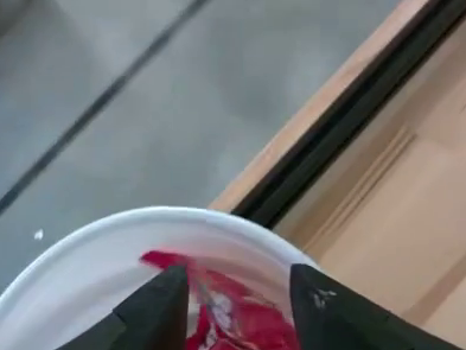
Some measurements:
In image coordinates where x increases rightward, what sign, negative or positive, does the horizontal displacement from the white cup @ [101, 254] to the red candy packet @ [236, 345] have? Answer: Positive
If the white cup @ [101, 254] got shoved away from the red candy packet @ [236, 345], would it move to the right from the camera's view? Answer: No
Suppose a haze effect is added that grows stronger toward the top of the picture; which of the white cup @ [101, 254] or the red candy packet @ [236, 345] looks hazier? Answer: The white cup
